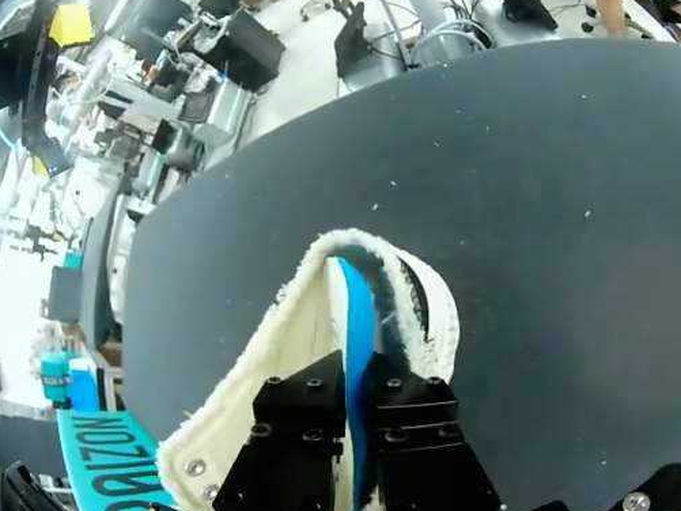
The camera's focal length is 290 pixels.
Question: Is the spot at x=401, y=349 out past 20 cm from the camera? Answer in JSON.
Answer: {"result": false}

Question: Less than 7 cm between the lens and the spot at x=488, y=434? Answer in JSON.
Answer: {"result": false}

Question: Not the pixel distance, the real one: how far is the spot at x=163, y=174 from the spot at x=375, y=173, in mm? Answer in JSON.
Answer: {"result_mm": 3039}

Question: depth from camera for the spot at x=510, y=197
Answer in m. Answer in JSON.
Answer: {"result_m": 0.124}

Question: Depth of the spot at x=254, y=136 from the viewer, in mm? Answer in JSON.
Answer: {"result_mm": 1619}

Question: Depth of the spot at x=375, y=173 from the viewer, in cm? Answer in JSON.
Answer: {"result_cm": 17.2}

